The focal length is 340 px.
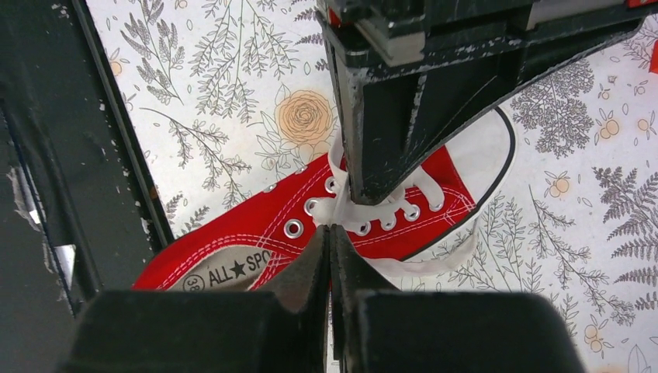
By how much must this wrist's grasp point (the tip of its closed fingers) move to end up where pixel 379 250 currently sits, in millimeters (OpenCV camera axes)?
(28, 16, 44)

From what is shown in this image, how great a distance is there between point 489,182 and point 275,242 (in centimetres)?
13.4

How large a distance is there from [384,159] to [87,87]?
220mm

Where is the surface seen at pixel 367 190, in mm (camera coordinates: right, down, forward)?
(17, 0, 159)

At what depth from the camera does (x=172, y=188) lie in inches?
9.06

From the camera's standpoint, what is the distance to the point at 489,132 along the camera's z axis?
0.200 metres

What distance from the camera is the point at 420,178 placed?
0.631 feet

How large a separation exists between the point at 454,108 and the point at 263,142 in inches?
5.50

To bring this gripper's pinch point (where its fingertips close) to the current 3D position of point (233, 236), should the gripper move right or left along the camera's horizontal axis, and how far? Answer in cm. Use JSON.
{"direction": "left", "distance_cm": 5.0}

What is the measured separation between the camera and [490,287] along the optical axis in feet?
0.772

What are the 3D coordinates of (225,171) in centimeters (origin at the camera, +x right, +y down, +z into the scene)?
(-7.4, -1.3, 23.3)

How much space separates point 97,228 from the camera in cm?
22.5

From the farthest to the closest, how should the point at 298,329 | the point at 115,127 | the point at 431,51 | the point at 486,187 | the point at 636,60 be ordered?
the point at 636,60, the point at 115,127, the point at 486,187, the point at 431,51, the point at 298,329

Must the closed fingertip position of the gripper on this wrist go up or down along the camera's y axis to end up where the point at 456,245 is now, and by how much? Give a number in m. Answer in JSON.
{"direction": "down", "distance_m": 0.021}

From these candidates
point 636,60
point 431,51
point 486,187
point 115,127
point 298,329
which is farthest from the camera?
point 636,60

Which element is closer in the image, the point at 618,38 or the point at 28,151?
the point at 618,38

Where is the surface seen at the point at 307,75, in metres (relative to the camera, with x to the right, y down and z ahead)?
(-0.018, -0.082, 0.240)

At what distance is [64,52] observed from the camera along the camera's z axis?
0.762 ft

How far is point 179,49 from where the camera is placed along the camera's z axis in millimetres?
237

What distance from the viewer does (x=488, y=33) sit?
9.8cm

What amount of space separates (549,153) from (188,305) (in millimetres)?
276

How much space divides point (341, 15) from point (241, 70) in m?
0.166

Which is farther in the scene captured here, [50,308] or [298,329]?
[50,308]

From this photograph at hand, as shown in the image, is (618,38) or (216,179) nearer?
(618,38)

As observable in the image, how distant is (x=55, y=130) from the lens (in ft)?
0.749

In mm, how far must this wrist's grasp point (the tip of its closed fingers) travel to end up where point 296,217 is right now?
33

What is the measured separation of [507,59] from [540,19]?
0.027 metres
